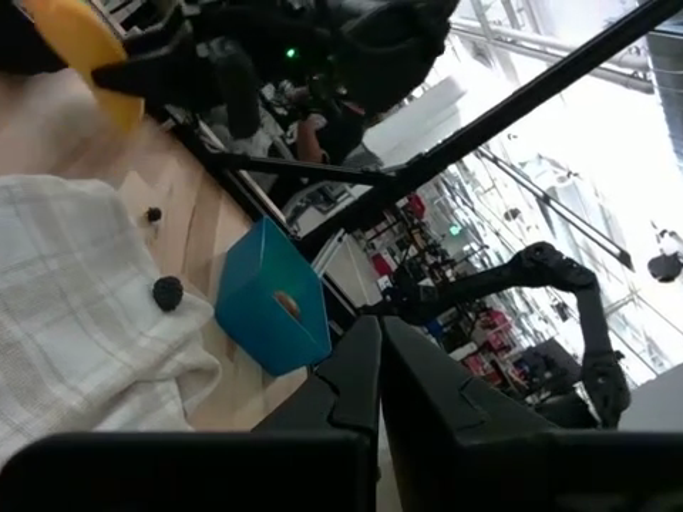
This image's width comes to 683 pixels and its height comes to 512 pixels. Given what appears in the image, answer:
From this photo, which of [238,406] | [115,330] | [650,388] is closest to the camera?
[115,330]

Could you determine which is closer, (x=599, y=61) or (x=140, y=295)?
(x=140, y=295)

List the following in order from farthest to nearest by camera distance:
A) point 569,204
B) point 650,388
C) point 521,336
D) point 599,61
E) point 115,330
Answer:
point 569,204
point 521,336
point 650,388
point 599,61
point 115,330

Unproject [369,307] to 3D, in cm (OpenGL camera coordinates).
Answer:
(6.2, -11.6, -103.2)

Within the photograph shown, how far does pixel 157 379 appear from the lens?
316 mm

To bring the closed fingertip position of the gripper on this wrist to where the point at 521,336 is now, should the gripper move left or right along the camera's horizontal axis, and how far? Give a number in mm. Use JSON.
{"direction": "right", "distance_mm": 1494}

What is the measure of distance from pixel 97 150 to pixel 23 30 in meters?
0.122

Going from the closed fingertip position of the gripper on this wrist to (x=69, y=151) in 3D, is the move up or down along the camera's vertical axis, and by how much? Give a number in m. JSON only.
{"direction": "up", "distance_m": 0.117}

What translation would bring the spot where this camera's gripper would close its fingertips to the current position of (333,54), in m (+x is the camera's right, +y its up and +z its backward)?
(-0.016, 0.166, -0.225)

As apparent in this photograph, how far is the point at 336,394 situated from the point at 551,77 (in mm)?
788

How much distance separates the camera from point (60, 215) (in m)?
0.302

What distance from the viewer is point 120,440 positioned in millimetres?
35

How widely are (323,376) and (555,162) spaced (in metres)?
4.695

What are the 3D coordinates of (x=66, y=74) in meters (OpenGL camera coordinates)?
(-0.309, 0.204, -0.518)

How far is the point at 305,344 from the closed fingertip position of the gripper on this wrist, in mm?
398

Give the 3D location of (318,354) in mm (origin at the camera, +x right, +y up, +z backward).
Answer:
(-26, -108, -505)

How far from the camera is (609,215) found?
3.953 meters

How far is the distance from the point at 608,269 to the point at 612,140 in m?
1.211

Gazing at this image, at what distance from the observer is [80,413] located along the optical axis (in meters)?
0.248

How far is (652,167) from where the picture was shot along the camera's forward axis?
325.2 cm

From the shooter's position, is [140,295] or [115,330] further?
[140,295]

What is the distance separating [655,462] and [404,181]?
79.8 centimetres

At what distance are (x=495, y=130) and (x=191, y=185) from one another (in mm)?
489

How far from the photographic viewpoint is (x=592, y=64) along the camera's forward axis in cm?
70.9

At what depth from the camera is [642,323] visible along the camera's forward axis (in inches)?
151.05

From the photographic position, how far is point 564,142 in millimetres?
4012

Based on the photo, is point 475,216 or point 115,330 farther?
point 475,216
